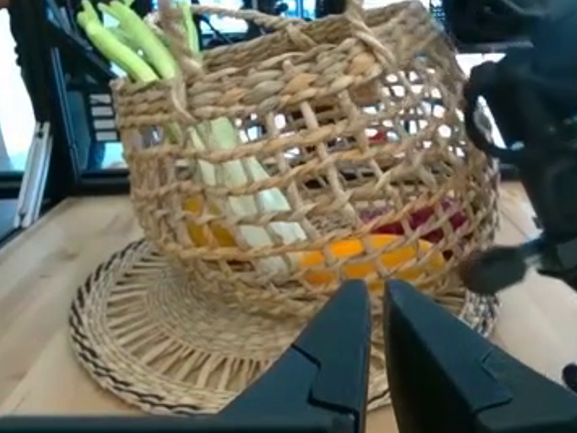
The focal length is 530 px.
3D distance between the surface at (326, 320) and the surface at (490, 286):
25.9 centimetres.
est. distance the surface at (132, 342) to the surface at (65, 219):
33.5 centimetres.
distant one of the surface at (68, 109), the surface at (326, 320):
The surface at (68, 109).
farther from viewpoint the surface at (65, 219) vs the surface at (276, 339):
The surface at (65, 219).
